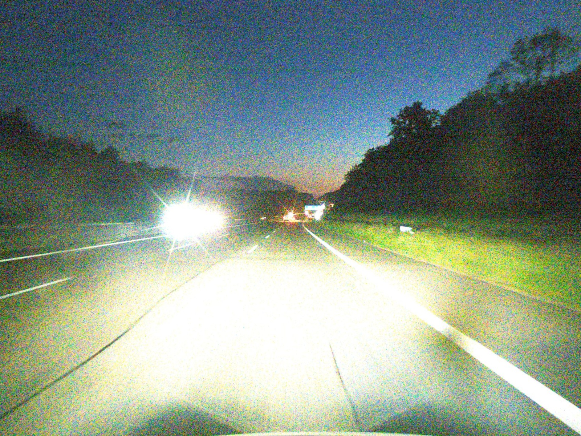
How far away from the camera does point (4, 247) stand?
22639 mm

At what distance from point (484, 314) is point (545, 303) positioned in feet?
7.32

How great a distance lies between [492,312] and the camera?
395 inches

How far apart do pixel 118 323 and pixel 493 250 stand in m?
11.7

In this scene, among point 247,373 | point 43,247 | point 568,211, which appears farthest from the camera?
point 43,247

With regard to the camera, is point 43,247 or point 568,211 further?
point 43,247

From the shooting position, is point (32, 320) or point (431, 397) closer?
point (431, 397)

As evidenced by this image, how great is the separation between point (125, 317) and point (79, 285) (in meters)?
4.46

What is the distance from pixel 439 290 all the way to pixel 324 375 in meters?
7.90

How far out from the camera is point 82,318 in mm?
8900

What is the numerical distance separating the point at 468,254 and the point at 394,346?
1213cm

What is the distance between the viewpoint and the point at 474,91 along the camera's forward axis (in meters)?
64.8

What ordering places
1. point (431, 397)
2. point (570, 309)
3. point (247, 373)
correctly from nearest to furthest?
point (431, 397)
point (247, 373)
point (570, 309)

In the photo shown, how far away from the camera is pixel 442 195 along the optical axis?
128 feet

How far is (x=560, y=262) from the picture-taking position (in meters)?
12.7

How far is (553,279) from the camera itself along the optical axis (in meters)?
12.2

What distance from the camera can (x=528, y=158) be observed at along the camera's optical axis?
26276mm

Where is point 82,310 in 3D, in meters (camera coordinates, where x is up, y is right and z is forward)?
(-1.43, -3.37, 9.60)

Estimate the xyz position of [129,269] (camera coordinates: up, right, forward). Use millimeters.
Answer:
(-1395, -4566, 16777)

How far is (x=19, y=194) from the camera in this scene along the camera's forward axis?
70.6 metres

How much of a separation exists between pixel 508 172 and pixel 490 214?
7.04ft

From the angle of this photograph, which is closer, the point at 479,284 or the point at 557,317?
the point at 557,317

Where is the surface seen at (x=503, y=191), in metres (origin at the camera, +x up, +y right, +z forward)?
(1.23, 10.33, 28.17)
